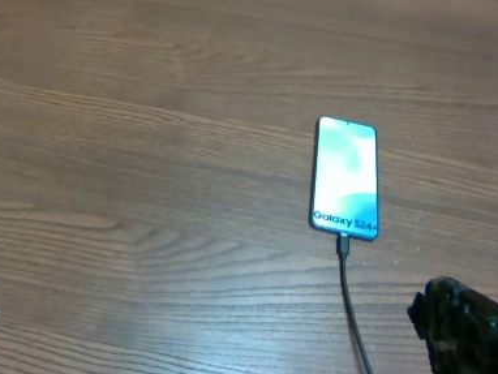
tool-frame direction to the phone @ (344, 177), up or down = down
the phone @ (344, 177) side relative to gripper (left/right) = right
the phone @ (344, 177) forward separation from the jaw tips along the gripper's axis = 36.4 centimetres
